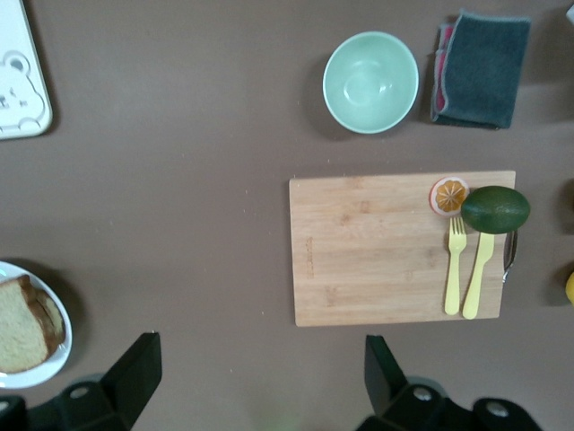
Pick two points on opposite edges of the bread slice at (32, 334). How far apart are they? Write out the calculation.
Physical size ≈ 12.8 cm
Edge pixels: (32, 285), (32, 367)
Apparent size = 367 − 285 = 82 px
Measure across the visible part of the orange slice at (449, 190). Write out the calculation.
Physical size ≈ 5.9 cm
Edge pixels: (439, 214), (456, 177)
Apparent size = √((456 − 439)² + (214 − 177)²) = 41 px
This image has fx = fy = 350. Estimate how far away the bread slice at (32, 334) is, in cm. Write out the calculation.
Depth = focal length × physical size / apparent size = 350 × 12.8 / 82 = 54.6 cm
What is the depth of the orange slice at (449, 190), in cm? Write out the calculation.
Depth = focal length × physical size / apparent size = 350 × 5.9 / 41 = 50.4 cm
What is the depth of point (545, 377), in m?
0.591
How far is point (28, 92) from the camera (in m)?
0.487
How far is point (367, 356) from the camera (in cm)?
14.3
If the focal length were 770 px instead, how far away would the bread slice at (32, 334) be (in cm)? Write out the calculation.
Depth = focal length × physical size / apparent size = 770 × 12.8 / 82 = 120.2 cm
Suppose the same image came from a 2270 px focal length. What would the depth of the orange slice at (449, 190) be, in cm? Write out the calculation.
Depth = focal length × physical size / apparent size = 2270 × 5.9 / 41 = 326.7 cm
